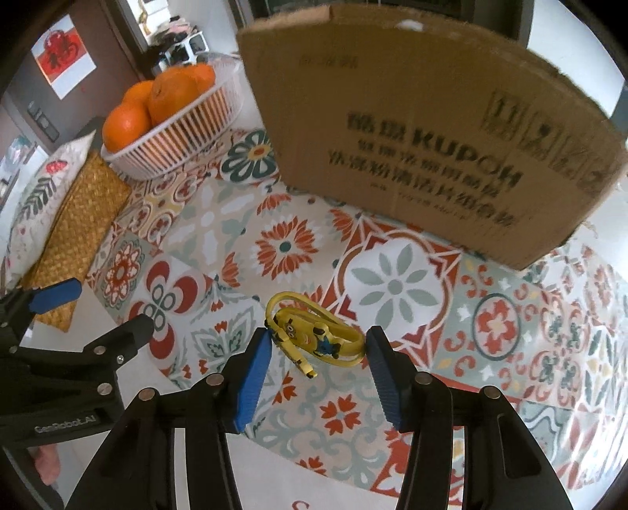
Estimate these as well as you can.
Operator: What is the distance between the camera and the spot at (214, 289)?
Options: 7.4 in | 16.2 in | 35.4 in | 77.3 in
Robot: 7.4 in
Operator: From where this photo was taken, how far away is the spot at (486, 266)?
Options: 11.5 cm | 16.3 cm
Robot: 16.3 cm
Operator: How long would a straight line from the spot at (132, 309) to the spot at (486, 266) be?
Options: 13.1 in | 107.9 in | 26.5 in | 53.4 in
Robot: 13.1 in
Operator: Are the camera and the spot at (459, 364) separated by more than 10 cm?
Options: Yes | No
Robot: Yes
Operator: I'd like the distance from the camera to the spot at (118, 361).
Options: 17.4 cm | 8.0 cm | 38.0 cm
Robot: 8.0 cm
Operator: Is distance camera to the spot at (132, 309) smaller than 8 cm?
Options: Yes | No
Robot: No
